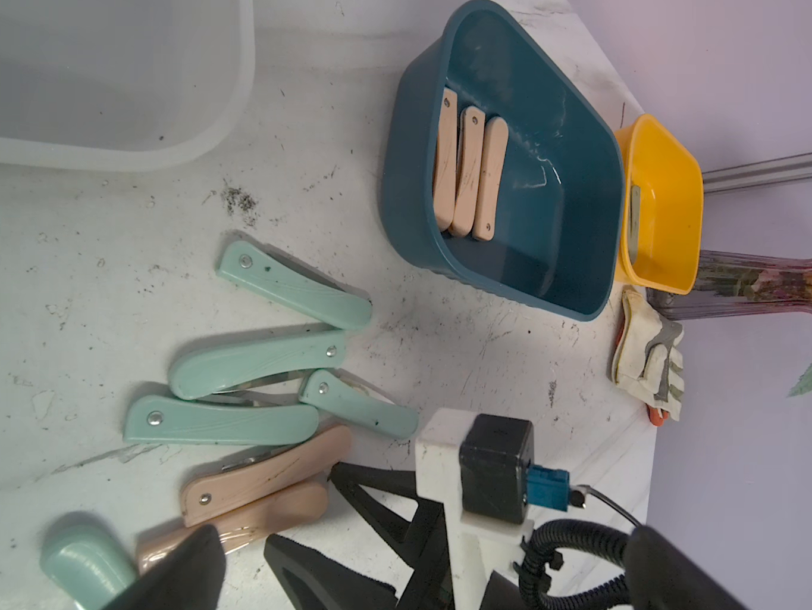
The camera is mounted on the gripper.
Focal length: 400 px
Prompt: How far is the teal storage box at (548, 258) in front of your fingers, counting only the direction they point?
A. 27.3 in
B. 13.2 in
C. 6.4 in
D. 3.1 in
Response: B.

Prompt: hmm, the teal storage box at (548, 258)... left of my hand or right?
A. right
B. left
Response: A.

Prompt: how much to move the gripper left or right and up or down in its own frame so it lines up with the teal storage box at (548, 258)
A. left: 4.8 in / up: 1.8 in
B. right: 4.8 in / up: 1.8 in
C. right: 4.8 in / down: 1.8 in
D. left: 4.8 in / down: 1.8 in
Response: C.

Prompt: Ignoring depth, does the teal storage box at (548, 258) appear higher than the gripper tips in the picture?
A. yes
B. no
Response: A.

